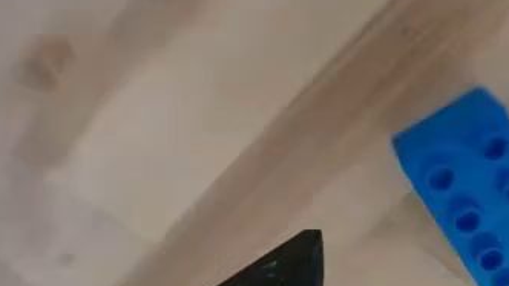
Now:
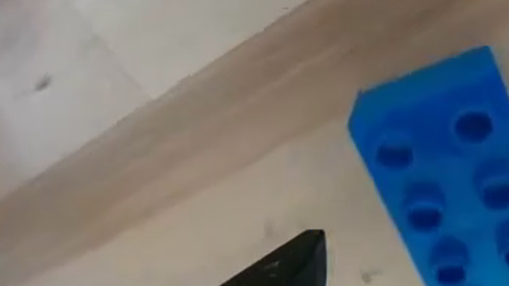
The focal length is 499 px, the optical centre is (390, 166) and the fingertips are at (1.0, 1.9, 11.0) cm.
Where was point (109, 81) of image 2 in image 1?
[121, 242]
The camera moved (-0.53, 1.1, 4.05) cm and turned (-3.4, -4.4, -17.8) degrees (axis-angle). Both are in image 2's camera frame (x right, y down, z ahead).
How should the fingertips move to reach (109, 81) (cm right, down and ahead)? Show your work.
Match in image 1: (121, 242)
Lens distortion: small
With the camera's turn undone = (121, 242) rotated by (3.4, 4.4, 17.8) degrees = (163, 134)
Parallax in x = 163 - 109 = 54 px
Pixels from centre = 163 - 390 = -227 px
Depth = (focal length × move right - pixels from centre × move ahead) / parallax = (499 × (-0.53) - (-227) × 4.05) / 54 = (-264.47 - (-919.35)) / 54 = 654.88 / 54 = 12.1 cm
Right of the camera = (x - centre x) × depth / focal length = (109 - 390) × 12.1 / 499 = -6.8 cm
Down from the camera = (y - centre y) × depth / focal length = (81 - 166) × 12.1 / 499 = -2.1 cm
Offset = (right, down, depth) - fingertips = (-6.8, -2.1, 12.1) - (1.0, 1.9, 11.0) = (-7.8, -4.0, 1.1) cm
If I closed now, would that point be between the fingertips? no
